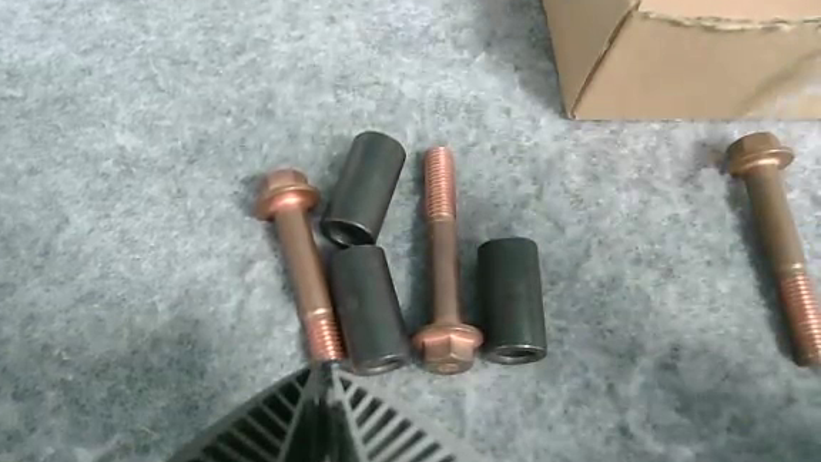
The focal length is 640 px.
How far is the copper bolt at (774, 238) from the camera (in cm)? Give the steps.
Physical size: about 6.5 cm
Opposite edges: (756, 133), (791, 335)
Apparent size = sqrt((791 - 756)^2 + (335 - 133)^2) = 205 px
Distance = focal length * physical size / apparent size = 640 * 6.5 / 205 = 20.3 cm
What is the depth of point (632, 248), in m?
0.203
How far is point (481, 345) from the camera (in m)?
0.183
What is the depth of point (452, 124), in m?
0.220
